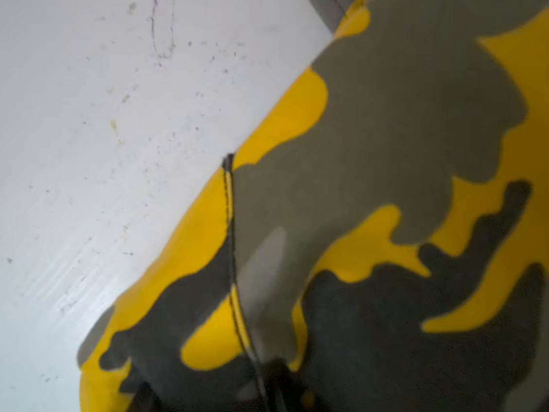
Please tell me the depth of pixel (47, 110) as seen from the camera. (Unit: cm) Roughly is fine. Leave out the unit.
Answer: 16
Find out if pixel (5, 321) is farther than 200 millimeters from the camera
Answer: No
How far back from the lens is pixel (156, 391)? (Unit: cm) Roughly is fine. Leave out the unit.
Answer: 8
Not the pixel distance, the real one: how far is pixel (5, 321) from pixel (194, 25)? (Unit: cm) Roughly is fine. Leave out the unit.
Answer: 16
